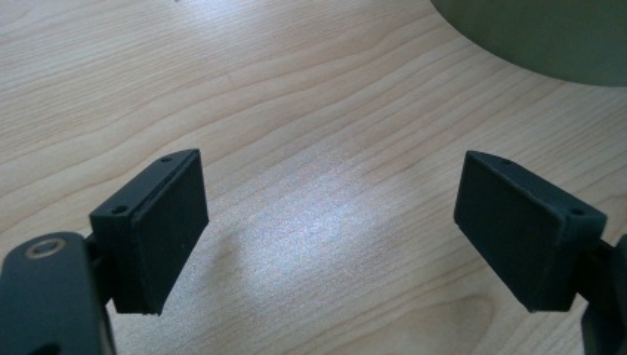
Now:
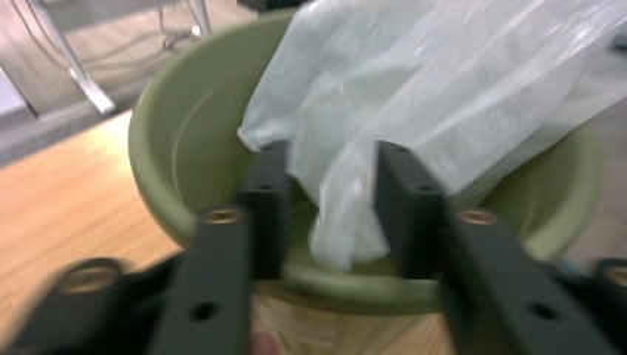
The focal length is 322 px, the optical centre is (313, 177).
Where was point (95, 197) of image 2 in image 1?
out of view
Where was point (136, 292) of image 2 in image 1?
on the gripper
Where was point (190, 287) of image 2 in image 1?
on the gripper
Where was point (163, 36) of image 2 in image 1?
out of view
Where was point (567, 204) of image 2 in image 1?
out of view
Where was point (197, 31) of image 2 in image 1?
out of view
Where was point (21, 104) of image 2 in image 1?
out of view
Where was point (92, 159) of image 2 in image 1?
out of view
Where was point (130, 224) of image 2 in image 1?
out of view
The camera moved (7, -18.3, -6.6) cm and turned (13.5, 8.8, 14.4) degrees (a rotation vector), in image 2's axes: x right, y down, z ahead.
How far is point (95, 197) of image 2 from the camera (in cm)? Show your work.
Same point in image 1: out of view, so can't triangulate
Estimated depth ≈ 36.6 cm
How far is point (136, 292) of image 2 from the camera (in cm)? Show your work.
Same point in image 1: it moves with the camera, so can't triangulate
Estimated depth ≈ 6.7 cm
